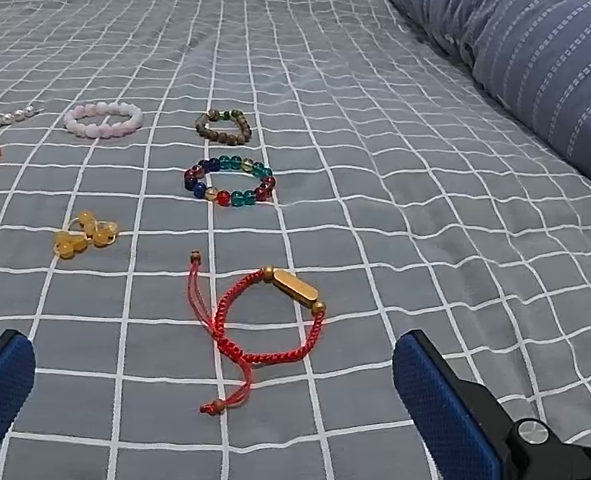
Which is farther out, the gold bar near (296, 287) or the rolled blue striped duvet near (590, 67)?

the rolled blue striped duvet

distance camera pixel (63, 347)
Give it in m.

approx. 0.201 m

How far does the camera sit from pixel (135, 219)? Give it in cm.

approx. 28.7 cm

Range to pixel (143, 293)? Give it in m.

approx. 0.242 m

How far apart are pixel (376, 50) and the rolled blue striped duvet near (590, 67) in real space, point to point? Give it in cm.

approx. 41.6 cm

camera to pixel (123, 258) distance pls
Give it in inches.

approx. 10.2 in

